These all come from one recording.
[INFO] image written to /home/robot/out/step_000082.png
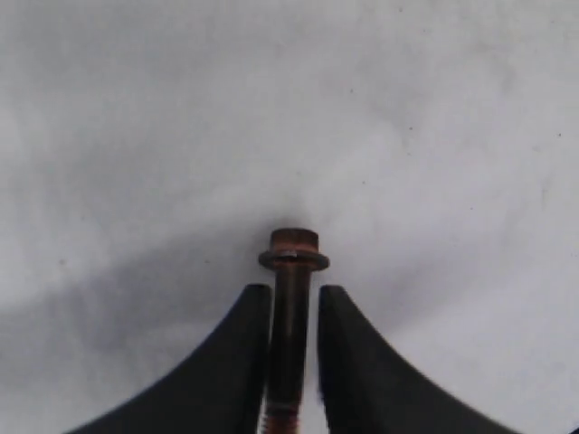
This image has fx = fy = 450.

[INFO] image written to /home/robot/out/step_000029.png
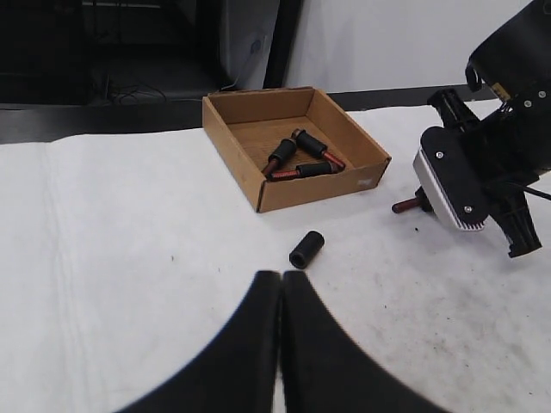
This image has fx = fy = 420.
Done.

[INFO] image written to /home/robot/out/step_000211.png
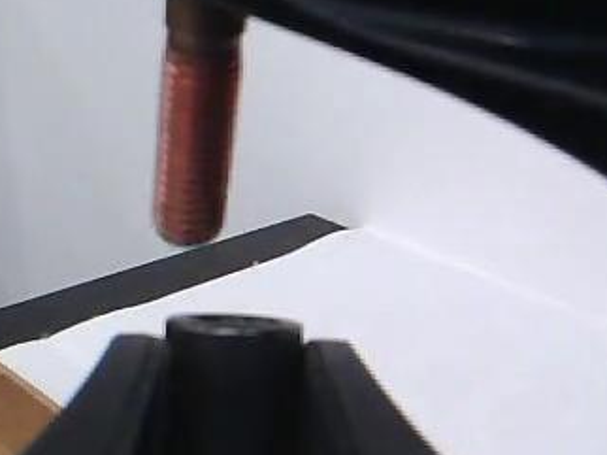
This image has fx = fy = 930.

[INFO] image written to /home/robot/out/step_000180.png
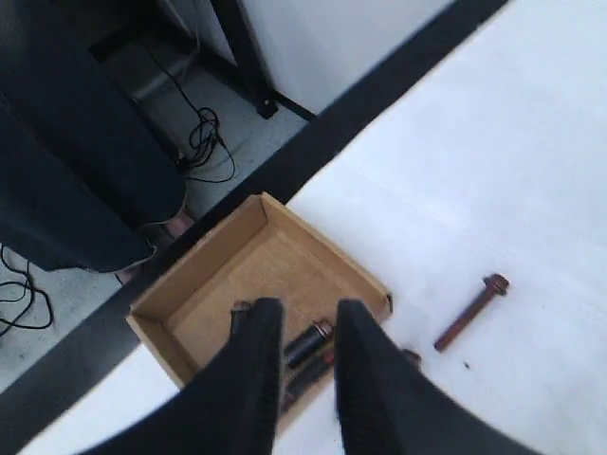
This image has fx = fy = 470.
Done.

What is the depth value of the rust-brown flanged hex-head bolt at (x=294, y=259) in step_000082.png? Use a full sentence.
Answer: The rust-brown flanged hex-head bolt at (x=294, y=259) in step_000082.png has a depth from the camera of 11.7 cm.
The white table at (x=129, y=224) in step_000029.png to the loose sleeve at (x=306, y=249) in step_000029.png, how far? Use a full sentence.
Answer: Measured point to point, the white table at (x=129, y=224) in step_000029.png and the loose sleeve at (x=306, y=249) in step_000029.png are 15.2 cm apart.
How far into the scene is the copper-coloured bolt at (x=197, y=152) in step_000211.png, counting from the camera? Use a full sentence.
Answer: By my estimate, the copper-coloured bolt at (x=197, y=152) in step_000211.png is 10.4 cm from the camera.
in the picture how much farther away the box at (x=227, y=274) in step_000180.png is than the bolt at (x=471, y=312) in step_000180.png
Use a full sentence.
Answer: How much farther the box at (x=227, y=274) in step_000180.png is than the bolt at (x=471, y=312) in step_000180.png from the camera: 7.6 cm.
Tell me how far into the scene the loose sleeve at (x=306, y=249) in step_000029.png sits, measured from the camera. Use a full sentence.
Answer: In camera coordinates, the loose sleeve at (x=306, y=249) in step_000029.png has a depth of 35.8 cm.
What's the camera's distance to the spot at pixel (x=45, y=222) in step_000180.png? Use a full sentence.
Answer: The depth of the spot at pixel (x=45, y=222) in step_000180.png is 93.1 cm.
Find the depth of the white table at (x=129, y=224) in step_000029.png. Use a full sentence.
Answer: The estimated depth of the white table at (x=129, y=224) in step_000029.png from the camera is 36.2 cm.
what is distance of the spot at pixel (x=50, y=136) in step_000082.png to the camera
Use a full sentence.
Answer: The spot at pixel (x=50, y=136) in step_000082.png appears at a camera distance of 10.4 cm.
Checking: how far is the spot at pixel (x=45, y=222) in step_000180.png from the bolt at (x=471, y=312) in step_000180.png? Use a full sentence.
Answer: From the spot at pixel (x=45, y=222) in step_000180.png to the bolt at (x=471, y=312) in step_000180.png it is 86.3 cm.
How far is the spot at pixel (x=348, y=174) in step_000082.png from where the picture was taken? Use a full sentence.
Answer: The camera sees the spot at pixel (x=348, y=174) in step_000082.png at a depth of 13.7 cm.
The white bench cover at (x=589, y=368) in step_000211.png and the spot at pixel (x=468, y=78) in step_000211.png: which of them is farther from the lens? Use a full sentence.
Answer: Of the white bench cover at (x=589, y=368) in step_000211.png and the spot at pixel (x=468, y=78) in step_000211.png, the more remote from the camera is the white bench cover at (x=589, y=368) in step_000211.png.
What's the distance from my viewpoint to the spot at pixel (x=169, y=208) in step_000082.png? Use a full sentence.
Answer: The depth at the spot at pixel (x=169, y=208) in step_000082.png is 11.8 cm.
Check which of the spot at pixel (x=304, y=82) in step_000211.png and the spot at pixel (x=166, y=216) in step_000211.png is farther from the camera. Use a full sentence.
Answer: Depth comparison of the spot at pixel (x=304, y=82) in step_000211.png and the spot at pixel (x=166, y=216) in step_000211.png: the farther is the spot at pixel (x=304, y=82) in step_000211.png.
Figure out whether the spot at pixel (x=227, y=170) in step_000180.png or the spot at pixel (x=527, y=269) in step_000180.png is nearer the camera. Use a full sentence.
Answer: Of the spot at pixel (x=527, y=269) in step_000180.png and the spot at pixel (x=227, y=170) in step_000180.png, the shallower in depth is the spot at pixel (x=527, y=269) in step_000180.png.
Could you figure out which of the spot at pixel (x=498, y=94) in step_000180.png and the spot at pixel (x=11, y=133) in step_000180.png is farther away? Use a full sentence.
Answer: Between the spot at pixel (x=498, y=94) in step_000180.png and the spot at pixel (x=11, y=133) in step_000180.png, the greater distance from the camera belongs to the spot at pixel (x=11, y=133) in step_000180.png.
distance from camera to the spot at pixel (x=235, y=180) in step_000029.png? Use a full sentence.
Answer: In camera coordinates, the spot at pixel (x=235, y=180) in step_000029.png has a depth of 42.7 cm.
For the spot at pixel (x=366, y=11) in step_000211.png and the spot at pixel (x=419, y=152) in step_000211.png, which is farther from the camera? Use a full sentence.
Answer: Of the spot at pixel (x=366, y=11) in step_000211.png and the spot at pixel (x=419, y=152) in step_000211.png, the one sitting further away is the spot at pixel (x=419, y=152) in step_000211.png.
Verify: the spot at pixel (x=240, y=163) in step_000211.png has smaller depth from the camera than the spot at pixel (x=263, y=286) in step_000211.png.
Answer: no
